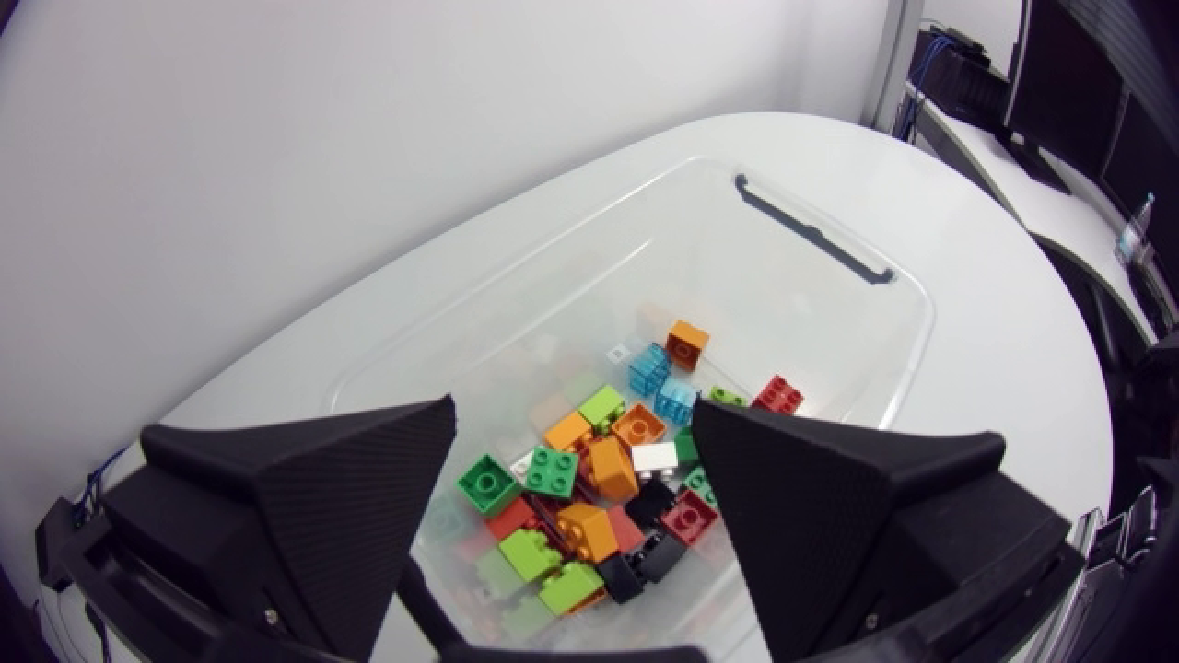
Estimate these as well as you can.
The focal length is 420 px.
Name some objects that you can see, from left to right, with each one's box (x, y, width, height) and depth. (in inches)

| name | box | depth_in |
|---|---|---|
| clear plastic bin | [328, 158, 606, 501] | 9.7 |
| green toy brick | [457, 455, 64, 63] | 10.2 |
| lime green toy brick | [499, 529, 63, 53] | 8.7 |
| green toy brick | [501, 595, 55, 48] | 9.3 |
| green toy brick | [523, 446, 55, 53] | 10.4 |
| lime green toy brick | [540, 562, 64, 53] | 8.0 |
| orange toy brick | [543, 411, 50, 40] | 11.6 |
| orange toy brick | [556, 503, 61, 61] | 8.9 |
| lime green toy brick | [578, 385, 47, 50] | 12.1 |
| orange toy brick | [590, 436, 49, 65] | 9.5 |
| orange toy brick | [610, 403, 57, 45] | 12.0 |
| translucent blue toy brick | [628, 343, 43, 55] | 12.7 |
| translucent blue toy brick | [654, 378, 42, 47] | 12.0 |
| red toy brick | [660, 490, 58, 55] | 10.1 |
| orange toy brick | [665, 320, 44, 50] | 13.3 |
| green toy brick | [674, 425, 24, 43] | 11.2 |
| green toy brick | [683, 466, 35, 42] | 10.7 |

